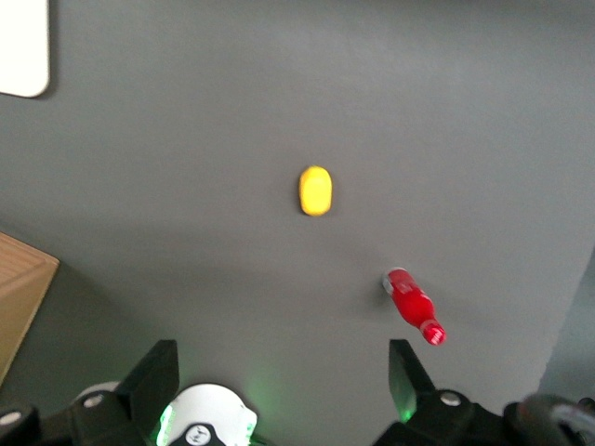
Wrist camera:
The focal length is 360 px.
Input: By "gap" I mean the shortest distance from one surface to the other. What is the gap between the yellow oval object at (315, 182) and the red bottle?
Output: 6.5 inches.
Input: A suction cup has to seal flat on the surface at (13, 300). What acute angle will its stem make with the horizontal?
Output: 1°.
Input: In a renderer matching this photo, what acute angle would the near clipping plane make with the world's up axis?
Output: 74°.
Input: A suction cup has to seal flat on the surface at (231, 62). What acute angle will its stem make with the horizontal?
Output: 90°.
